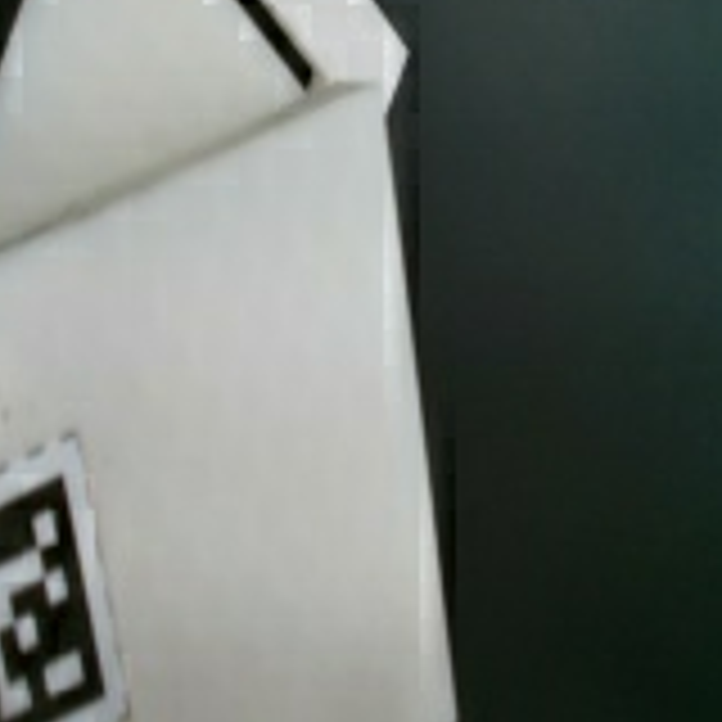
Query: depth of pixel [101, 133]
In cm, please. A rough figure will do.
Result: ~12 cm
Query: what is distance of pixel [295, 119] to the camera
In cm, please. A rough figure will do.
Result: ~9 cm
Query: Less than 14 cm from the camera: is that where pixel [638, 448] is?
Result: no
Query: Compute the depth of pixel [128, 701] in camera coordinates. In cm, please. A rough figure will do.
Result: ~10 cm
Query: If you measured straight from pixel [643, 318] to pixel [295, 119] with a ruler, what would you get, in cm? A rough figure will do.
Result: ~20 cm
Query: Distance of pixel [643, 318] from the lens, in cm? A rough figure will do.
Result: ~26 cm
